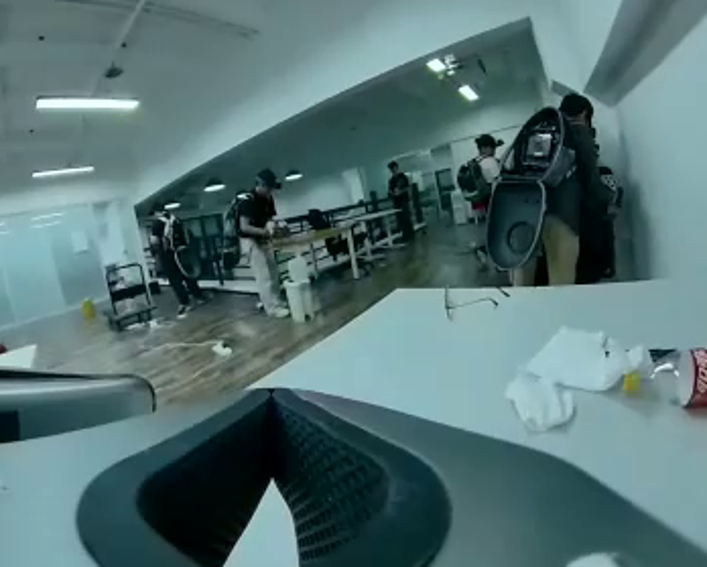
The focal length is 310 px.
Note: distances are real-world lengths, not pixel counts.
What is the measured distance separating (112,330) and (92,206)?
2553 millimetres

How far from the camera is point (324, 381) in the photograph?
20.17 inches

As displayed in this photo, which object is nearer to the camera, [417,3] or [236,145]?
[417,3]

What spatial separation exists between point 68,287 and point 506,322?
5808mm

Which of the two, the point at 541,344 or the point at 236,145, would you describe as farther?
the point at 236,145

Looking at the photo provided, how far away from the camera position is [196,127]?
11.757ft

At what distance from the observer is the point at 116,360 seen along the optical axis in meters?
2.257

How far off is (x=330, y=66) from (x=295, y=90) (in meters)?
0.463

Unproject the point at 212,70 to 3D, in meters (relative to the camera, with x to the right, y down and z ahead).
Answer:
(-1.744, -2.791, 3.101)

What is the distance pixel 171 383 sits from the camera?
75.46 inches

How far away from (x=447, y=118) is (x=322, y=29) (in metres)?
2.635

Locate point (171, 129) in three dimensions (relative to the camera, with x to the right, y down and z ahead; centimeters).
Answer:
(-284.1, -245.0, 390.0)

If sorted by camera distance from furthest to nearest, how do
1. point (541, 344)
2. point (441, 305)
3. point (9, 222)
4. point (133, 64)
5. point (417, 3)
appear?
1. point (9, 222)
2. point (133, 64)
3. point (417, 3)
4. point (441, 305)
5. point (541, 344)

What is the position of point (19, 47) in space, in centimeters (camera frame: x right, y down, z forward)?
(-322.4, -228.8, 130.7)

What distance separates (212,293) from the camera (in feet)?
14.078

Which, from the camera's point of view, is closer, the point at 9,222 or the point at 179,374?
the point at 179,374

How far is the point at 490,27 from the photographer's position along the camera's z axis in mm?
1762

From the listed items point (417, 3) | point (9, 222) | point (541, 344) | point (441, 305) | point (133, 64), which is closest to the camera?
point (541, 344)

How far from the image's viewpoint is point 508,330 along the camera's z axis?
22.36 inches

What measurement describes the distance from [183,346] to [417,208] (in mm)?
4047

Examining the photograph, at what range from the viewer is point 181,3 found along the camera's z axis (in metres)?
1.784

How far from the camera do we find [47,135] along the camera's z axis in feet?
9.921

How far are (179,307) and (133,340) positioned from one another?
3.189 feet
